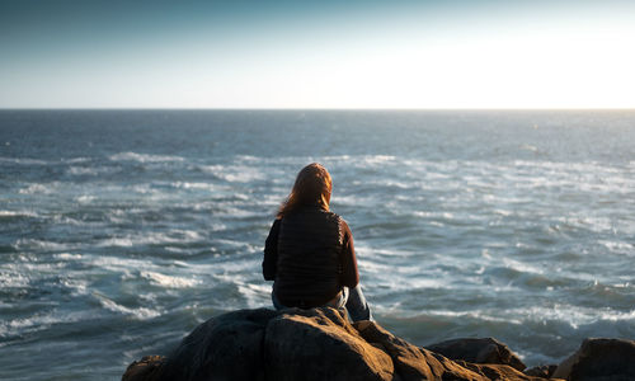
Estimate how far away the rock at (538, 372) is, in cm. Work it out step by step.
Endpoints: (524, 370), (556, 368)
Real size ≈ 31.7 cm
Apparent size = sqrt((556 - 524)^2 + (370 - 368)^2) = 32 px
Focal length ≈ 560 px
Depth = focal length * real size / apparent size = 560 * 31.7 / 32 = 554.8 cm
